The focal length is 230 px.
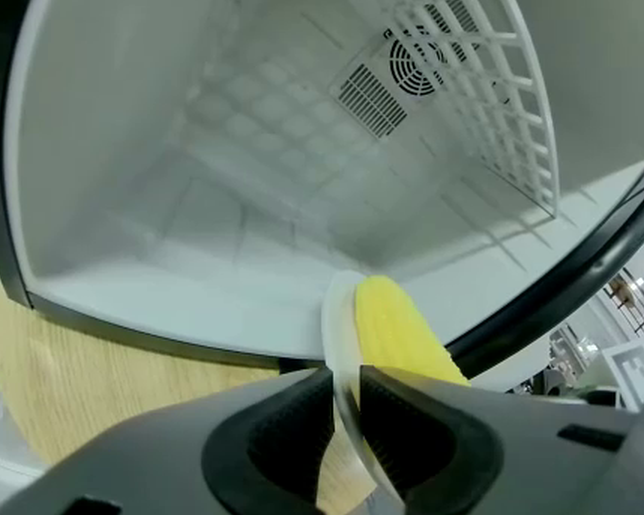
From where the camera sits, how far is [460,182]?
0.986ft

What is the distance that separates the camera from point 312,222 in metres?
0.327

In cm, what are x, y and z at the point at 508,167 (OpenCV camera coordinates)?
(22.2, -11.0, 21.2)

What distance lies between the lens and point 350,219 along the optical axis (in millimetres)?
346

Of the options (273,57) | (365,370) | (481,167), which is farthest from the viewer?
(481,167)

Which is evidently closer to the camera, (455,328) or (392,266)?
(455,328)

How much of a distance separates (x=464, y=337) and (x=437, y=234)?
0.149m

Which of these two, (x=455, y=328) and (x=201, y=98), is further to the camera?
(x=455, y=328)

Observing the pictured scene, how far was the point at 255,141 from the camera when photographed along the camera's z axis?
0.788ft

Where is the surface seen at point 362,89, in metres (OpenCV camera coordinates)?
(0.043, -0.191, 0.219)

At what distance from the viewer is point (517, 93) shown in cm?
10.5

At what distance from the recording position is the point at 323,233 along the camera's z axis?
331 millimetres

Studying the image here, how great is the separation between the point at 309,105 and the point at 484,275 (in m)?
0.286

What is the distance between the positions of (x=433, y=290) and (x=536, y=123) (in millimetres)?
228

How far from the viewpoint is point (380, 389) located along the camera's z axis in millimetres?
90

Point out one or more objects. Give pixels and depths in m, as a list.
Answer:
- fridge (236,222): 0.214 m

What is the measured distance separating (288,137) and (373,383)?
0.256m

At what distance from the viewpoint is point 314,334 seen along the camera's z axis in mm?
194
